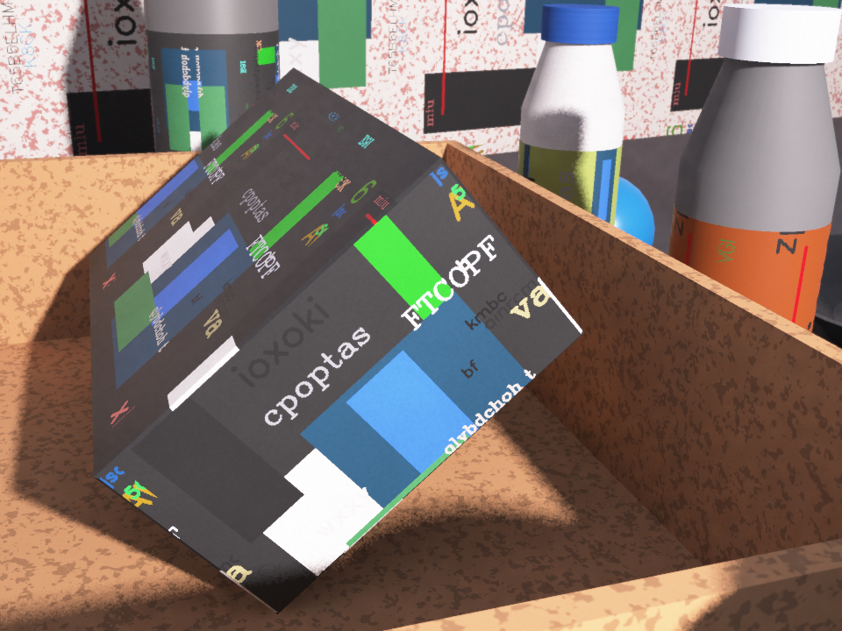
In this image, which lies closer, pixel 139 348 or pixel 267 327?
pixel 267 327

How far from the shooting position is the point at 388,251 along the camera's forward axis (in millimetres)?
203

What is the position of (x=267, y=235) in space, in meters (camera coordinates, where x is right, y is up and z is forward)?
(-0.038, 0.020, 0.236)

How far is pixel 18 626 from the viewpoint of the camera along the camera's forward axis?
22.2 centimetres

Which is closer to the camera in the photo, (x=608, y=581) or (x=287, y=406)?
(x=287, y=406)

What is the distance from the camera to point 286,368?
20.5 centimetres

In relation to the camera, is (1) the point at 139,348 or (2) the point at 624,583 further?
(1) the point at 139,348

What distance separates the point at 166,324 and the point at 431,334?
0.231ft

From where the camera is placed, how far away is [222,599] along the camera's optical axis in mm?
233

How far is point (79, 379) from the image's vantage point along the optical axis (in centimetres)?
34.7

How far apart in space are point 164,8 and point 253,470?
27.3 cm

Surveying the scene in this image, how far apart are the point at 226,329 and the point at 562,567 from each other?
0.353ft

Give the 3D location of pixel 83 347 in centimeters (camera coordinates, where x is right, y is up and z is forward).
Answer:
(-13.2, -1.3, 37.5)

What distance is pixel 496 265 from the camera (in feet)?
0.698

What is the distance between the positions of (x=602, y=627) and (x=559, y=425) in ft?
0.667

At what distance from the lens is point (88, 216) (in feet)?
1.210

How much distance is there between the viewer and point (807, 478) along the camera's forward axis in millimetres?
208
